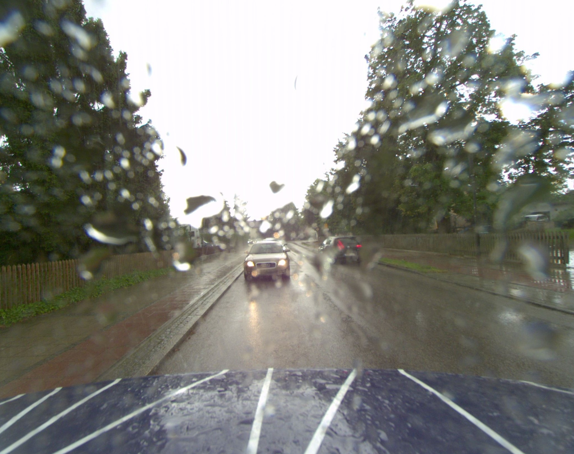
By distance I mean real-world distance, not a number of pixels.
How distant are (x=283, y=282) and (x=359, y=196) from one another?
13.6m

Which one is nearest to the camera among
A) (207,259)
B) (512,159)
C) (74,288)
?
(74,288)

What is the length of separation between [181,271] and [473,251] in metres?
13.6

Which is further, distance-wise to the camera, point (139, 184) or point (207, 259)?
point (207, 259)

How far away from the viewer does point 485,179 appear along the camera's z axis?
49.2 feet

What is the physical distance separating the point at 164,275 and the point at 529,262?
13800mm

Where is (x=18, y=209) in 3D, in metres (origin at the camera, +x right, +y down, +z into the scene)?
(-6.06, -0.39, 5.37)

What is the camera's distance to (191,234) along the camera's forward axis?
1527 centimetres

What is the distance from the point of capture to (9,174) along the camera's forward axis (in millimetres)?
6871

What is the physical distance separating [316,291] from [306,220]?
43404 millimetres

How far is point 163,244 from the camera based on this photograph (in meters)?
11.8

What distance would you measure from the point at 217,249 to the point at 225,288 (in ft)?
49.8

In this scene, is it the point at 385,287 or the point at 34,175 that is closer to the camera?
the point at 34,175

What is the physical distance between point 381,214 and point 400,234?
7.24 ft

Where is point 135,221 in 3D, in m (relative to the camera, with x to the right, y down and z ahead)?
(-5.86, -0.22, 9.43)

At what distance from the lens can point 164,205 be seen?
12.8 metres

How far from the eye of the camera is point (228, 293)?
7.58 metres

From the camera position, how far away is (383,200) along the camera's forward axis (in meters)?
19.4

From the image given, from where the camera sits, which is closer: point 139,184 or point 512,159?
point 139,184

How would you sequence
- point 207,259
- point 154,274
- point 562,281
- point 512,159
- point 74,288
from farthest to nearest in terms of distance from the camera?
1. point 207,259
2. point 512,159
3. point 154,274
4. point 562,281
5. point 74,288

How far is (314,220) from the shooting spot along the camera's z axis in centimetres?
4449

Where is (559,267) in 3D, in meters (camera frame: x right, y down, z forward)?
(8.26, 1.24, 8.22)

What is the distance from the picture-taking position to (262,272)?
8706 millimetres
